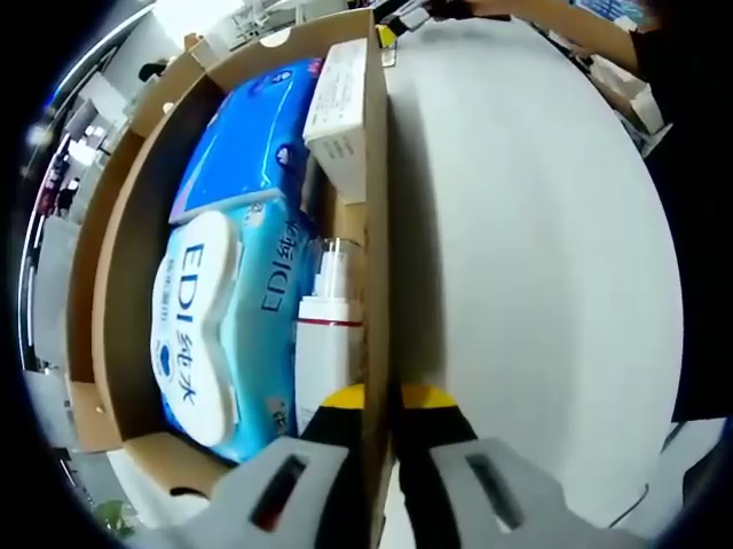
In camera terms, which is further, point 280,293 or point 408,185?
point 408,185

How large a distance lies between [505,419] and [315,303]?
0.13 m

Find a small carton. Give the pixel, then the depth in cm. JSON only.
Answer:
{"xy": [341, 114], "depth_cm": 9.0}

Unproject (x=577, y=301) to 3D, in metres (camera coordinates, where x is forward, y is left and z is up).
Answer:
(0.125, -0.136, -0.017)

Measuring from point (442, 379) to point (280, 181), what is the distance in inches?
5.38

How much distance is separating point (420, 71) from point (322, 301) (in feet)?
0.85

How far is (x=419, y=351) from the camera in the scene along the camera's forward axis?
132 millimetres

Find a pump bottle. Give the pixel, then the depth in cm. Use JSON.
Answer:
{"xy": [329, 343], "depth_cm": 10.4}

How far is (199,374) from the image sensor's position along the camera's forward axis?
0.07 meters

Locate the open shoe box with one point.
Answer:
(115,286)

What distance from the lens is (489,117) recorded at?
16.4 cm

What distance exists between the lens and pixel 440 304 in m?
0.14

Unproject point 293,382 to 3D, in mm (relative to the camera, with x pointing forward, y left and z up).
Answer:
(105, 43, -52)

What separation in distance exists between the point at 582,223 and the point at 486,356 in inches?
5.10

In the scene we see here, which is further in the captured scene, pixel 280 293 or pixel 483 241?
pixel 483 241

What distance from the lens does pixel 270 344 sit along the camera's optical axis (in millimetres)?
98

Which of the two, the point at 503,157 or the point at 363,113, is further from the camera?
the point at 503,157

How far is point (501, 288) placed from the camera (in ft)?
0.44

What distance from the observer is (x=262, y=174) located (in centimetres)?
10.2

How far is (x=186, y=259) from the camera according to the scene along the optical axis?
0.09 meters
